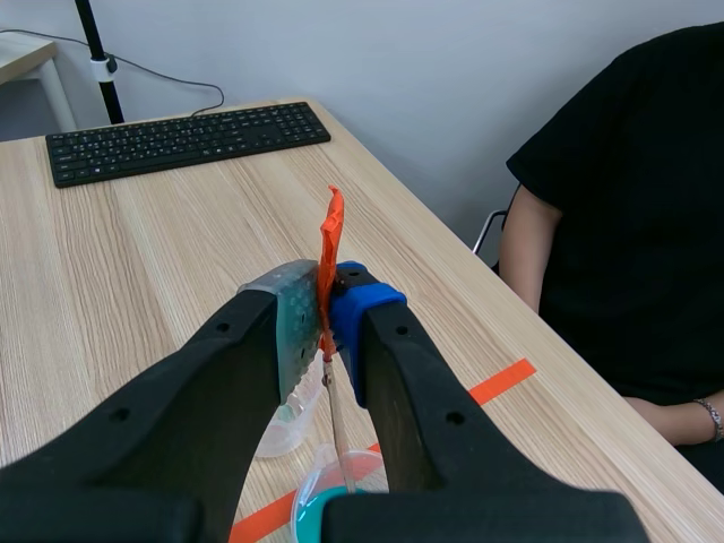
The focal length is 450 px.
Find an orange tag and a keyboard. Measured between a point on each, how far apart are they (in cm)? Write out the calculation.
Orange tag: pixel (325, 279), depth ≈ 12.1 cm
Keyboard: pixel (109, 153), depth ≈ 65.1 cm
Offset across the image ≈ 41.2 cm
Depth offset = 65.1 - 12.1 = 53.0 cm
Distance = √(offset across the image² + depth offset²) = √(41.2² + 53.0²) = 67.1 cm
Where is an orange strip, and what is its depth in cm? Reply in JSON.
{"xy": [269, 517], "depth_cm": 36.6}
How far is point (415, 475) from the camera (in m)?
0.068
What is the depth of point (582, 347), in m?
0.679
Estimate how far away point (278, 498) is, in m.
0.377
